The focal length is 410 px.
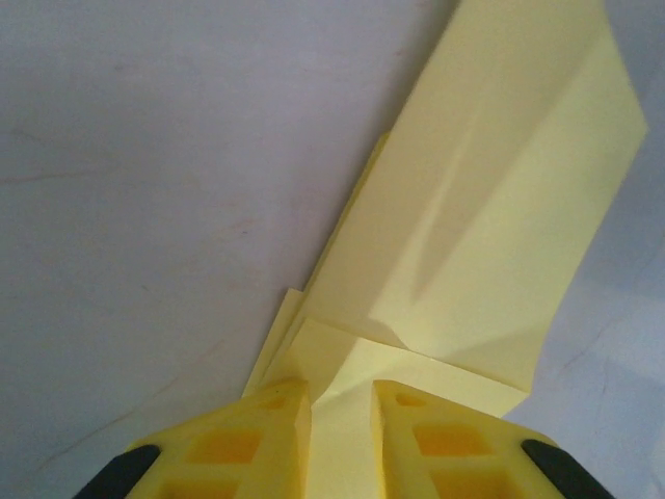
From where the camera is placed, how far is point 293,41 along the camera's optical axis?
7.7 centimetres

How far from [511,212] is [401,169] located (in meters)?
0.047

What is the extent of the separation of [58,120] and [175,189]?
2.0cm

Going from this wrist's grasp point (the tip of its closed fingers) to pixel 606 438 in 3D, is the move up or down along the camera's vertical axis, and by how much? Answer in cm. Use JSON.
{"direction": "down", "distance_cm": 5.9}

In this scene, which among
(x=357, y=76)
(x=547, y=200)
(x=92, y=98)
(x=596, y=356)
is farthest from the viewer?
(x=596, y=356)

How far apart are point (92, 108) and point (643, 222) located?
0.199 meters

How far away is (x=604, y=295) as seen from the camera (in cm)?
16.6

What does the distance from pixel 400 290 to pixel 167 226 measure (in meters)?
0.059

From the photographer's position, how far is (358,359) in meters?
0.102

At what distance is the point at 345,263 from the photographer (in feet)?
0.307

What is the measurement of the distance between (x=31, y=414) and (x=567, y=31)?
158 mm

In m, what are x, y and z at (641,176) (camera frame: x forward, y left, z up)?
(0.160, -0.122, 0.029)

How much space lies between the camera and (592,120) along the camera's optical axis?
0.441 ft

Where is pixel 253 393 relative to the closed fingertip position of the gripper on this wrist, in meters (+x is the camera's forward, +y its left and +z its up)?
(-0.004, 0.019, 0.003)

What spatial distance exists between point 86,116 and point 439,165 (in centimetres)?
7.6

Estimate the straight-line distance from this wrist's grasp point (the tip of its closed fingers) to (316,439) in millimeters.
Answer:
16

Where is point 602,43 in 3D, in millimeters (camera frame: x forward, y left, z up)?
(127, -85, 65)

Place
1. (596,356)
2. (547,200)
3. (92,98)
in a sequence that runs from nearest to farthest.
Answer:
1. (92,98)
2. (547,200)
3. (596,356)

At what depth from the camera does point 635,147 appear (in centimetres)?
15.2

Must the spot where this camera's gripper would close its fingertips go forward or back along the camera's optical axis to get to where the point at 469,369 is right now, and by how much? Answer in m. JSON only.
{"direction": "forward", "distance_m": 0.035}

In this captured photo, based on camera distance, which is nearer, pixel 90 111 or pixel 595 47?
pixel 90 111

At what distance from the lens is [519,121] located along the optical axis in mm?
115

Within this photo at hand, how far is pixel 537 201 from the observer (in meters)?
0.128

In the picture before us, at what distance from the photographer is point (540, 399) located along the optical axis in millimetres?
157

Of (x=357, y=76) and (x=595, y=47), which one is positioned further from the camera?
(x=595, y=47)

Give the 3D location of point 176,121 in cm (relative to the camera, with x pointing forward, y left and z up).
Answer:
(6.9, 2.7, 2.2)

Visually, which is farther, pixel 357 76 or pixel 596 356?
pixel 596 356
